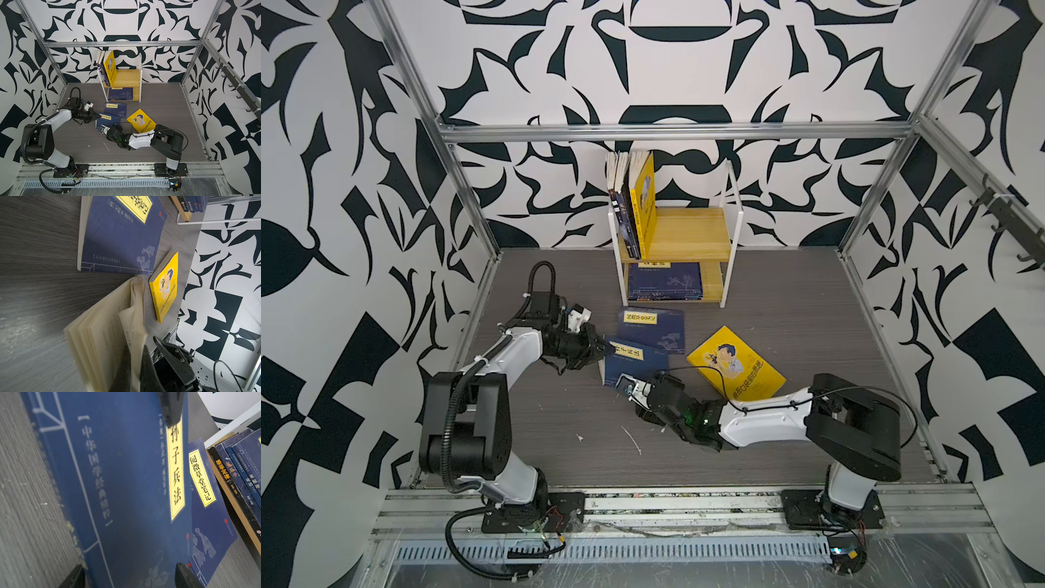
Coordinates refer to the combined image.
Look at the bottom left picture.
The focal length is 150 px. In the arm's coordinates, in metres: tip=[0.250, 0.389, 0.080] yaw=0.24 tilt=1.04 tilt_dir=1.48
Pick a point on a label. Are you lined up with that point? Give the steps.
Label: pixel (175, 472)
Going straight down, the gripper lands at: (130, 570)
Offset right in the image: about 0.031 m
Offset up in the image: about 0.068 m
Image right, in the arm's axes = (cos(yaw), sin(yaw)) = (cos(0.24), sin(0.24)) = (0.971, 0.238)
Image up, in the arm's axes = (-sin(yaw), cos(yaw)) = (-0.238, 0.971)
Move = offset right * image right + offset up * image up = 0.031 * (0.971, 0.238) + 0.068 * (-0.238, 0.971) = (0.014, 0.073) m
Goal = tip + move = (0.250, 0.389) + (0.014, 0.073) = (0.264, 0.462) m
Distance to move = sqrt(0.014^2 + 0.073^2) = 0.074 m
Lined up (within 0.02 m)? 0.074 >= 0.02, so no
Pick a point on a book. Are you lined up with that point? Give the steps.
Book: pixel (113, 490)
Going straight down, the gripper lands at: (130, 570)
Offset right in the image: about -0.027 m
Offset up in the image: about 0.034 m
Image right, in the arm's axes = (cos(yaw), sin(yaw)) = (cos(0.24), sin(0.24)) = (0.971, 0.238)
Image up, in the arm's axes = (-sin(yaw), cos(yaw)) = (-0.238, 0.971)
Move = offset right * image right + offset up * image up = -0.027 * (0.971, 0.238) + 0.034 * (-0.238, 0.971) = (-0.034, 0.027) m
Goal = tip + move = (0.250, 0.389) + (-0.034, 0.027) = (0.216, 0.416) m
Distance to move = sqrt((-0.034)^2 + 0.027^2) = 0.043 m
Lined up (within 0.02 m)? 0.043 >= 0.02, so no
